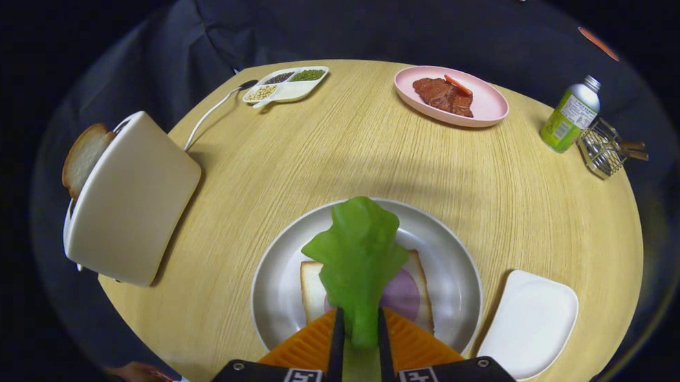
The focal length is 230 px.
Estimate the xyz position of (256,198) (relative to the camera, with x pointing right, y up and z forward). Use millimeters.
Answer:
(-102, -9, 263)

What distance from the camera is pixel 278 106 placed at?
0.377 meters

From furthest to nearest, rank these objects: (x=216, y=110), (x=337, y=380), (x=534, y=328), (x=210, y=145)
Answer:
1. (x=216, y=110)
2. (x=210, y=145)
3. (x=534, y=328)
4. (x=337, y=380)

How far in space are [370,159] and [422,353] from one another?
0.238 metres

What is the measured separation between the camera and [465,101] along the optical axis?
0.296 metres

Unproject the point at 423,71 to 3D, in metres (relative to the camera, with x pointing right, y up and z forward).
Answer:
(0.153, 0.279, 0.366)

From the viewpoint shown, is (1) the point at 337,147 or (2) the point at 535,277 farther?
(1) the point at 337,147

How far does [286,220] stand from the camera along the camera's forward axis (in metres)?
0.240

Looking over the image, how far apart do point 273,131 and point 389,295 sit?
11.98 inches

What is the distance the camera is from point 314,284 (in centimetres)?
17.2

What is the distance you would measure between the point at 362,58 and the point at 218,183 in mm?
559

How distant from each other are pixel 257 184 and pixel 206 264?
0.429 ft

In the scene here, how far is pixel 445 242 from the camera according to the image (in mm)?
174

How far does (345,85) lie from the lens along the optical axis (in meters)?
0.393

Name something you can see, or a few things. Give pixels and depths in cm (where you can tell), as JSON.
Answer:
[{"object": "pink plate", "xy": [484, 106], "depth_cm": 30.7}, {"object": "green bottle", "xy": [568, 117]}, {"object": "leafy greens", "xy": [357, 257]}, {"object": "toaster", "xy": [134, 199]}, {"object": "grey plate", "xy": [444, 254], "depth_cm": 17.4}, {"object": "white tray", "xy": [532, 322], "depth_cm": 12.3}]

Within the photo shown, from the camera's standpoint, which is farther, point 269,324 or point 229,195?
point 229,195

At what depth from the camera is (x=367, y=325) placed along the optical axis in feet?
0.371

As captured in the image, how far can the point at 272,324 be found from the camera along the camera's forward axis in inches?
6.33
